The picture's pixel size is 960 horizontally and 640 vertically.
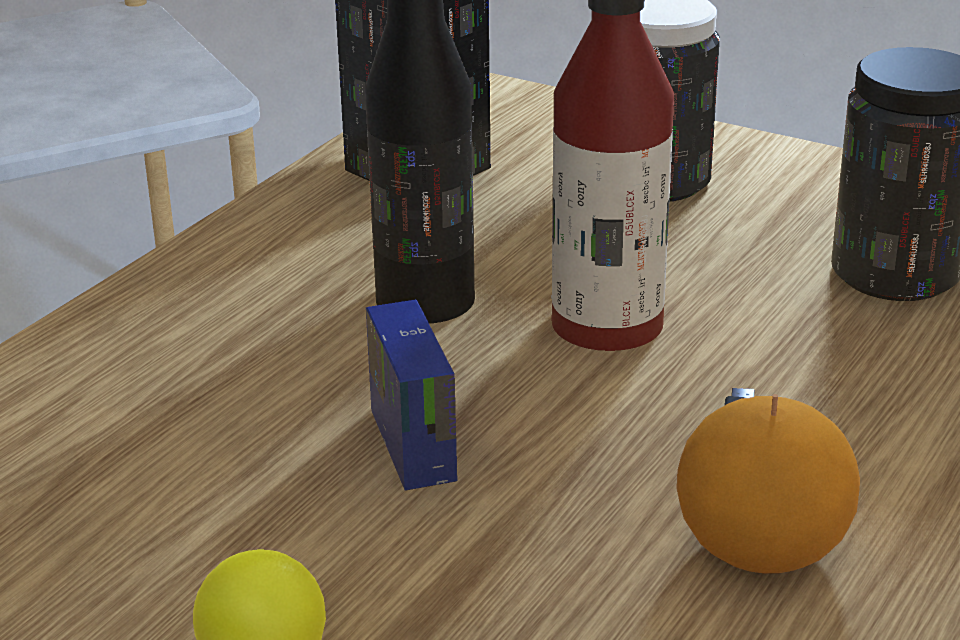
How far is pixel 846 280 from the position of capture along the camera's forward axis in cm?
101.9

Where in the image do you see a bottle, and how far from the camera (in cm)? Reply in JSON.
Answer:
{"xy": [611, 184], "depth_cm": 91.2}

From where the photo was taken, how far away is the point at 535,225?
3.618ft

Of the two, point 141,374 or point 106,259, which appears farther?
point 106,259

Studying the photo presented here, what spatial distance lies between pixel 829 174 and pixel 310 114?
1953 mm

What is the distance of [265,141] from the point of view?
2.921 meters

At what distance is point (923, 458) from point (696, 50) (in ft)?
1.091

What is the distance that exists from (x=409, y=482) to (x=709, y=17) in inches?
15.84

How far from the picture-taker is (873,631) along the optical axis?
0.754 metres

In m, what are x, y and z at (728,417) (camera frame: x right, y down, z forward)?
(0.114, 0.045, 0.772)

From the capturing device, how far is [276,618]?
0.699 meters

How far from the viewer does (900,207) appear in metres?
0.974

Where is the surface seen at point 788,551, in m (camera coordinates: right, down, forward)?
(0.138, 0.104, 0.755)

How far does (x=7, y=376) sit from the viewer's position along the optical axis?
951 millimetres

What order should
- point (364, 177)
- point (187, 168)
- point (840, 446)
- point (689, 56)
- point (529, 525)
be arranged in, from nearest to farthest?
point (840, 446), point (529, 525), point (689, 56), point (364, 177), point (187, 168)

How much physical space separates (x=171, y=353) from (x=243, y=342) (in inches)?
1.64

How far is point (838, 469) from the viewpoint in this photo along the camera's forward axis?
75.5cm

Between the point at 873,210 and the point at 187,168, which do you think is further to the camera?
the point at 187,168
